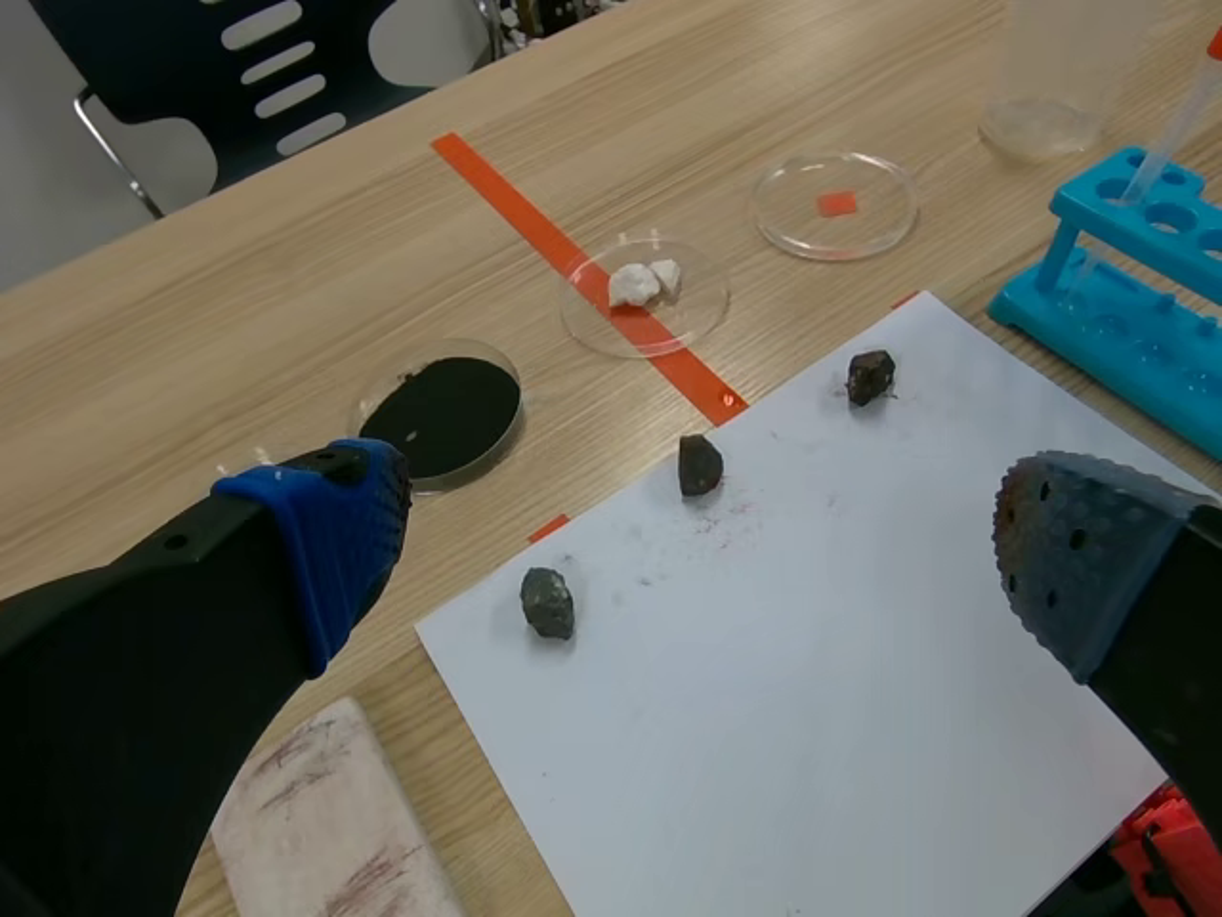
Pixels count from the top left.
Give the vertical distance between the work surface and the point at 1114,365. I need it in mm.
16 mm
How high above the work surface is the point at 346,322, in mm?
0 mm
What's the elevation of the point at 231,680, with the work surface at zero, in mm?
210 mm
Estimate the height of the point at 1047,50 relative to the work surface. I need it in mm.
55 mm
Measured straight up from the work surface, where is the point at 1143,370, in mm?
17 mm
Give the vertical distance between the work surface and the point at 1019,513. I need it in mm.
184 mm
